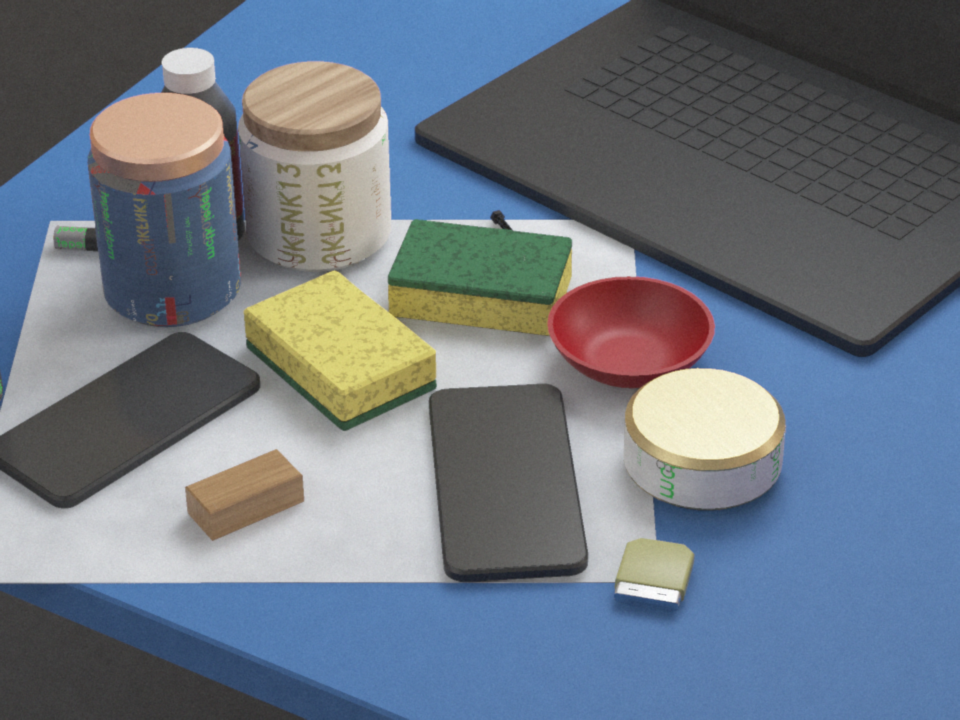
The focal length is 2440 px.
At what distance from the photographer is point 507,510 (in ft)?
4.170

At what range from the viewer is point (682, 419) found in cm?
128.7

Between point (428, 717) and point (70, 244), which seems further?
point (70, 244)

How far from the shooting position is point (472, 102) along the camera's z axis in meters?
1.590

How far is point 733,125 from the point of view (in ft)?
5.134

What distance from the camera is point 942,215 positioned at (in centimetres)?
148.1

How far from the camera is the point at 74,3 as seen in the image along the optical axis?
11.523 feet

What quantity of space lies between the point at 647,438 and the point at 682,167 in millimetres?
301

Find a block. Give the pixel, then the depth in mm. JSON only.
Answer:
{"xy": [244, 494], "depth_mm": 1265}

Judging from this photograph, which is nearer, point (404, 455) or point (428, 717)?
point (428, 717)

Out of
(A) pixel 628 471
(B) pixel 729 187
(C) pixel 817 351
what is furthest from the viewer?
(B) pixel 729 187

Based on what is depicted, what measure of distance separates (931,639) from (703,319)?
0.255 m

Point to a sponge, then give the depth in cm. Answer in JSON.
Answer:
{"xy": [479, 276], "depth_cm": 140.4}

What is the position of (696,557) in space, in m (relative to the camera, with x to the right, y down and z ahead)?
(0.111, 0.101, 1.254)

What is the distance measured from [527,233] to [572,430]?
15.4cm

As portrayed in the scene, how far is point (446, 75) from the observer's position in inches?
64.62

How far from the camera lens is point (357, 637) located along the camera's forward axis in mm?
1209

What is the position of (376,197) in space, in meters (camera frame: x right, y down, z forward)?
(-0.061, -0.096, 1.444)

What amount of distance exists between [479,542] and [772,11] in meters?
0.541
